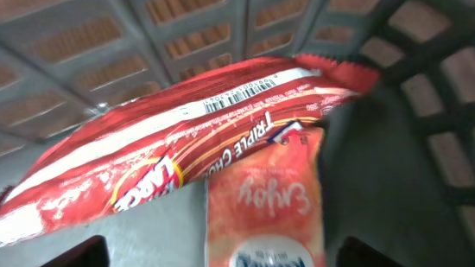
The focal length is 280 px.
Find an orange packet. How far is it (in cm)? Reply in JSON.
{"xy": [264, 235], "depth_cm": 11.6}
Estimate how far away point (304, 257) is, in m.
0.114
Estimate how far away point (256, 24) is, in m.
0.110
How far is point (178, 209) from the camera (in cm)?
14.8
